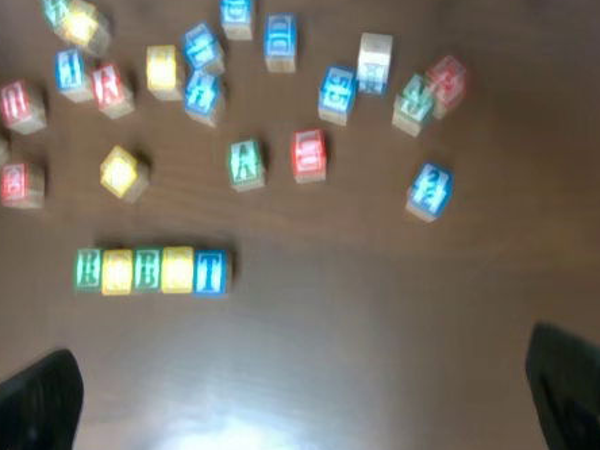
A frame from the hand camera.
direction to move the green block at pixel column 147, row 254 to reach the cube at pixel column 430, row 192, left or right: right
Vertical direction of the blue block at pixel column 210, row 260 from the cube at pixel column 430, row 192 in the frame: down
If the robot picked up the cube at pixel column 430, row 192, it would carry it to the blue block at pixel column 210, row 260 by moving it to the left in the frame.
